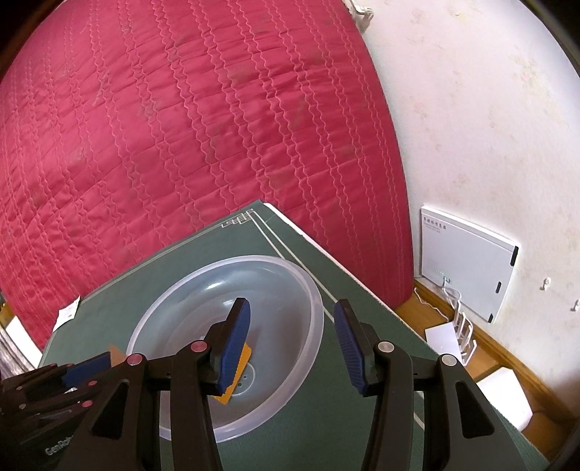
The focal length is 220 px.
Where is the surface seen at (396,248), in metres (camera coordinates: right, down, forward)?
(0.402, 0.013, 0.782)

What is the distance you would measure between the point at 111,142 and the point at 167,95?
18.2 cm

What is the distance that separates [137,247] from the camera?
488 millimetres

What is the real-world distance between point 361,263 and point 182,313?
616mm

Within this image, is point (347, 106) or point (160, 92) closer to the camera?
point (160, 92)

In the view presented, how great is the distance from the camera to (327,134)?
547 millimetres

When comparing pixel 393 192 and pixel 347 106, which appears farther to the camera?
pixel 393 192

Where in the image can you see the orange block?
(239, 366)

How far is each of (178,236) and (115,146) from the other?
0.964 ft

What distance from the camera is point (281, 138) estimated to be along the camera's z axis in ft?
1.701

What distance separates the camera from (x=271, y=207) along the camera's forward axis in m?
0.493

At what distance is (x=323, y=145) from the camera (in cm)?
55.5

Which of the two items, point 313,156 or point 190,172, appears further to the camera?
point 313,156

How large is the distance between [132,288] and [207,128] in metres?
0.400

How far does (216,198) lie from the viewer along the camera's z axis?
524 mm

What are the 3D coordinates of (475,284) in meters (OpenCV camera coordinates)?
(0.617, 0.133, 0.548)

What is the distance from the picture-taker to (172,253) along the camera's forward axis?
0.465 meters

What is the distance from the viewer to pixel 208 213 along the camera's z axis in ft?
1.741
